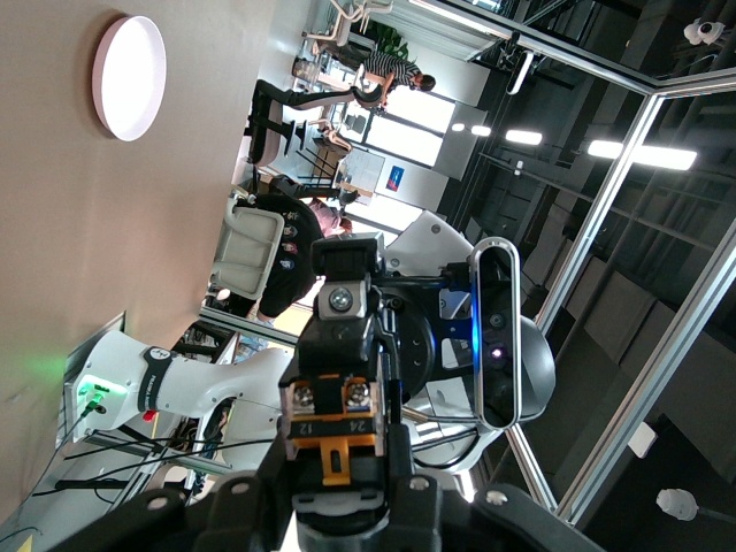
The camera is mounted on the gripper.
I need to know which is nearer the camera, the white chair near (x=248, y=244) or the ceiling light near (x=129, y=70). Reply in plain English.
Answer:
Between the white chair near (x=248, y=244) and the ceiling light near (x=129, y=70), the lens is nearest to the ceiling light.
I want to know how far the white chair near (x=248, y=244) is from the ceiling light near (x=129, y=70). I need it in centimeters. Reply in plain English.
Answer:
The ceiling light near (x=129, y=70) lies at a distance from the white chair near (x=248, y=244) of about 132.3 cm.
